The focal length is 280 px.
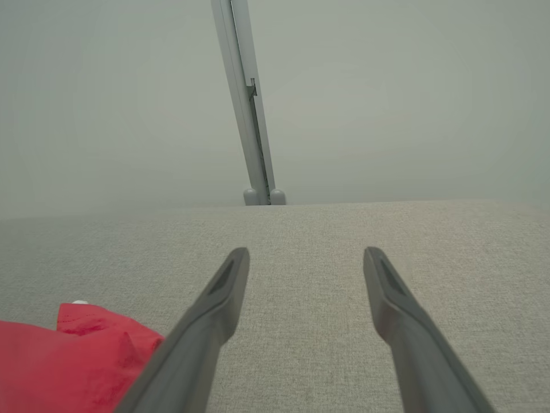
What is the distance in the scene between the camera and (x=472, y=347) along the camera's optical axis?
189 mm

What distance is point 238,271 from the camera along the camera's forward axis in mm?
92

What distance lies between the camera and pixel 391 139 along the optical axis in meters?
0.63

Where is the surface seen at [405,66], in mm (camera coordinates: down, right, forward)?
(-276, 257, 555)

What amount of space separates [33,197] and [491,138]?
1.25 meters

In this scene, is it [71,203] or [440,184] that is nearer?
[440,184]

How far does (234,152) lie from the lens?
73.2cm

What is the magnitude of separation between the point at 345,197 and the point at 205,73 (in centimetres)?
43.0

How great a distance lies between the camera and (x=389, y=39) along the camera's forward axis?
53.8 centimetres

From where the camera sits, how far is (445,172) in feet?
2.11

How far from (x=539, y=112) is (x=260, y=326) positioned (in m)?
0.70

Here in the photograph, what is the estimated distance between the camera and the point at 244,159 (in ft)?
2.42

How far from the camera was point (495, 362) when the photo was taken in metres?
0.18

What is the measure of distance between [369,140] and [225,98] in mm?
338

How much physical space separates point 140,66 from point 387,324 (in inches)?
29.51

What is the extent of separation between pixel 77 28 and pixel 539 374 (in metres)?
0.91

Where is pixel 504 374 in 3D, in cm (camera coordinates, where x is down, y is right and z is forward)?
(11.6, 15.9, 17.0)

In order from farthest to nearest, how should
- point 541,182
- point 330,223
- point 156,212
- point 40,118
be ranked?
point 40,118
point 541,182
point 156,212
point 330,223

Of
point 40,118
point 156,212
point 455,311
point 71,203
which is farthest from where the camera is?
point 71,203

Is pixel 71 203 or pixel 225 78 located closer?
pixel 225 78

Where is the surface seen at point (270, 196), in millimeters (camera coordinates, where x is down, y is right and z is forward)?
(-27, -12, 771)

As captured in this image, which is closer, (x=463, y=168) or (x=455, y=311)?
(x=455, y=311)

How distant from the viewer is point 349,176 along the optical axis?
0.70m
